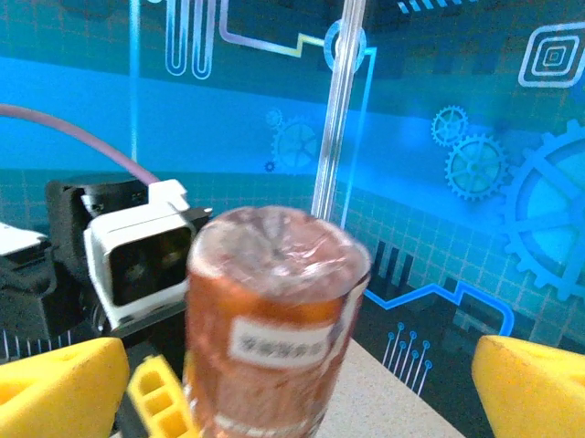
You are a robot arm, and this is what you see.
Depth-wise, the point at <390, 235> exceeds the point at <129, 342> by 67 cm.
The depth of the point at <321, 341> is 10 cm.
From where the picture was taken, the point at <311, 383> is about 11 cm away.
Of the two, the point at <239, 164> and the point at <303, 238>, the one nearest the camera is the point at <303, 238>.
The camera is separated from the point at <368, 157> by 90 cm.
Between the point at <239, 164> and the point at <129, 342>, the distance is 73 cm.
